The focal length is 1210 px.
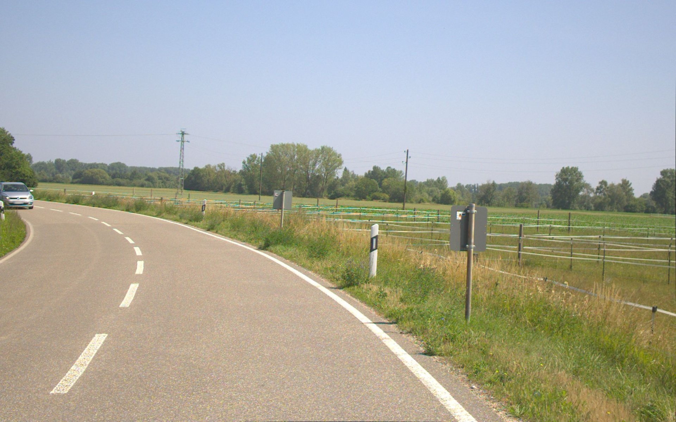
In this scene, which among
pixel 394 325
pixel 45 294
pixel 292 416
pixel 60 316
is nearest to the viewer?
pixel 292 416

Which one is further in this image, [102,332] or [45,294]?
[45,294]

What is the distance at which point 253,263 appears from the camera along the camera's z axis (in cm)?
2362

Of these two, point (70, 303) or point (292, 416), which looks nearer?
point (292, 416)

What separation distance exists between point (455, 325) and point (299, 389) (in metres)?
3.63

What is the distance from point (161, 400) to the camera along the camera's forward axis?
8688 millimetres

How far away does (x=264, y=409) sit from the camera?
8.37 meters

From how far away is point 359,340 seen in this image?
1207cm

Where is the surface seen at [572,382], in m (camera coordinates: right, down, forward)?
(1.87, 1.38, 9.51)

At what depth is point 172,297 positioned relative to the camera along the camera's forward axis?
664 inches

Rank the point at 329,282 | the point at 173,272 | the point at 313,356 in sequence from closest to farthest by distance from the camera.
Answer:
the point at 313,356, the point at 329,282, the point at 173,272

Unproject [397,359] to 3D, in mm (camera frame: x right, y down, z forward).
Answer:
(551, 1352, 10744)

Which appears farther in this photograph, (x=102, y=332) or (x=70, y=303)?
(x=70, y=303)

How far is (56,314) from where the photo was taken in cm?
1466

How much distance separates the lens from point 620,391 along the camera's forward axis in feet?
30.8

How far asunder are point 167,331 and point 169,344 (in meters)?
1.13

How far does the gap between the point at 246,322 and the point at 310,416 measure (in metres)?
5.59

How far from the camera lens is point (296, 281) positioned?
19.5 metres

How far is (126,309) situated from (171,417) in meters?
7.18

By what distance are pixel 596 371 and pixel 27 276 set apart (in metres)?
13.1

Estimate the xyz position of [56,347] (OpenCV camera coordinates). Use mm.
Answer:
(-2695, 1357, 11658)

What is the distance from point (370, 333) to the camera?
41.4 feet

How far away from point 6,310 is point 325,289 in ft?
16.1
